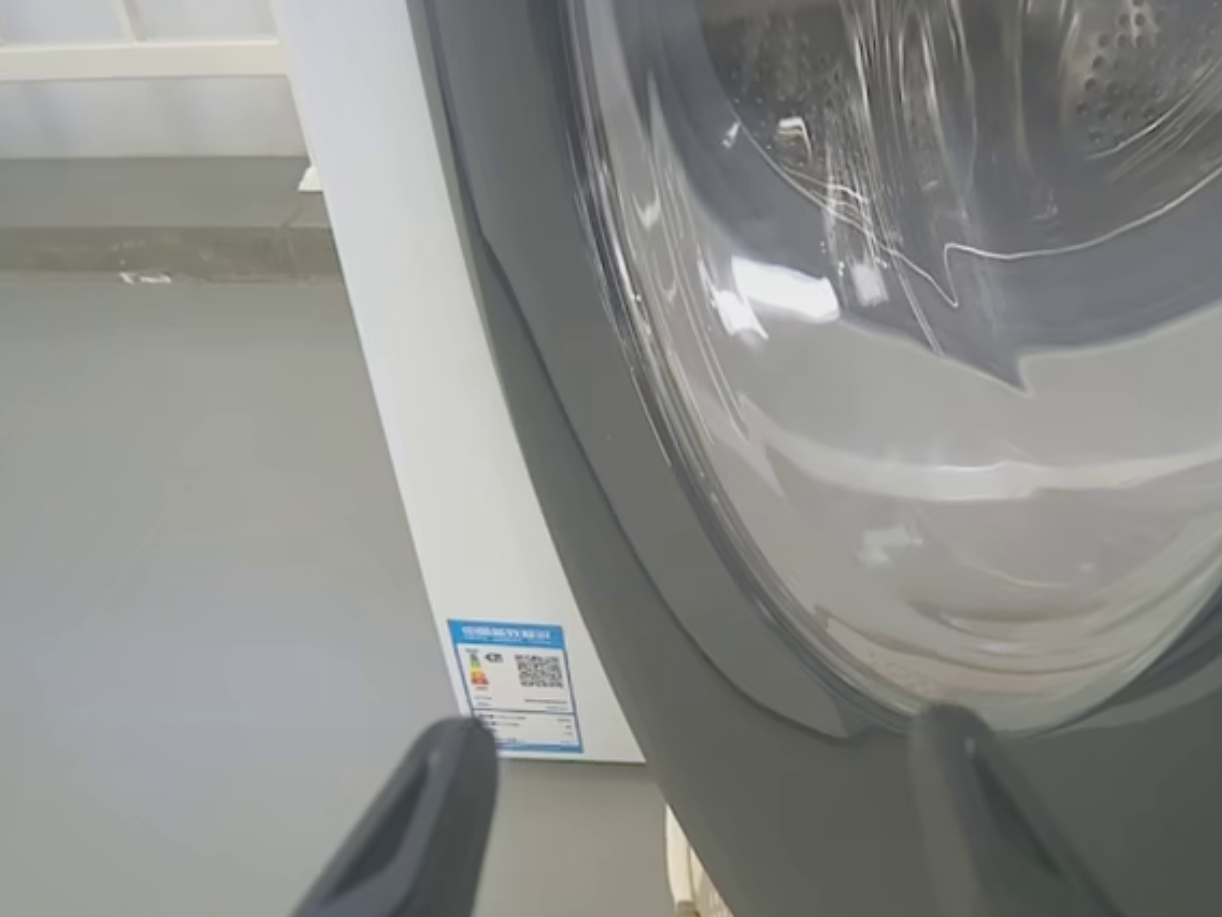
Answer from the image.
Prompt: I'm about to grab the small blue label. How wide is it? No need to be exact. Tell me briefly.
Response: About 6 centimetres across.

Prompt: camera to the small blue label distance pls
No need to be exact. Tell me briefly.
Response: It's 61 centimetres away.

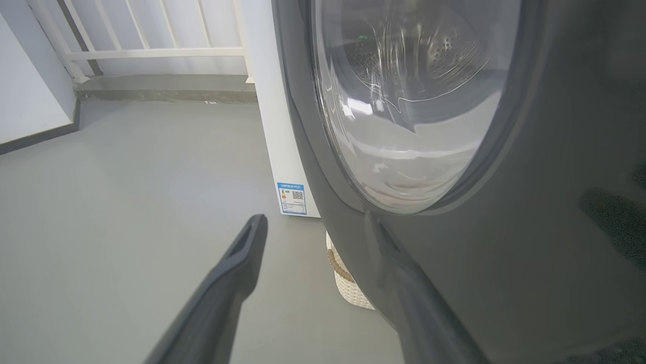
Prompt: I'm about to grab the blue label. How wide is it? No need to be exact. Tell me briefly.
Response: About 7 centimetres across.

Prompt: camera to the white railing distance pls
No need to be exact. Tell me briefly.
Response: It's 125 centimetres away.

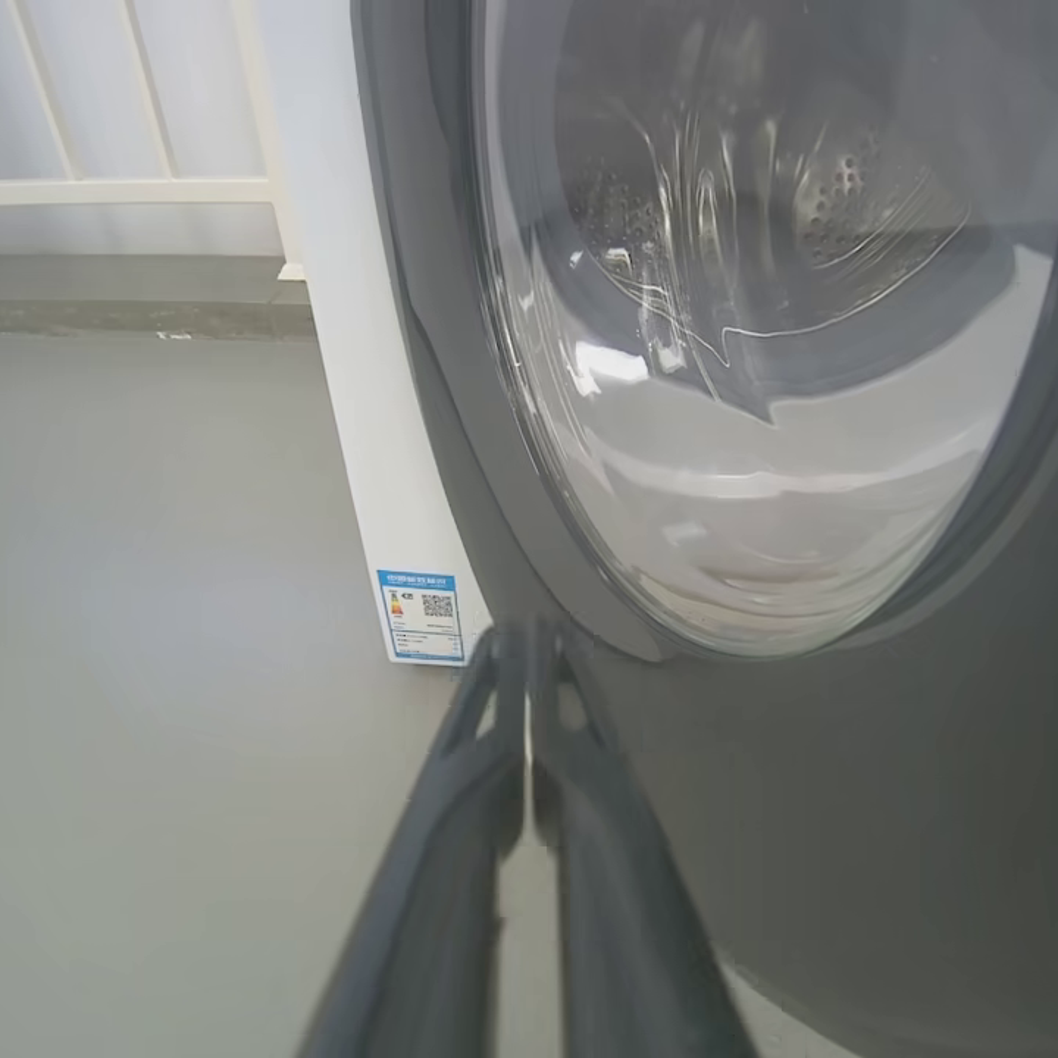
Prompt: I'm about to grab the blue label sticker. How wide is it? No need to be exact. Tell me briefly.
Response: About 7 centimetres across.

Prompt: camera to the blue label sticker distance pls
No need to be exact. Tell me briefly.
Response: It's 62 centimetres away.

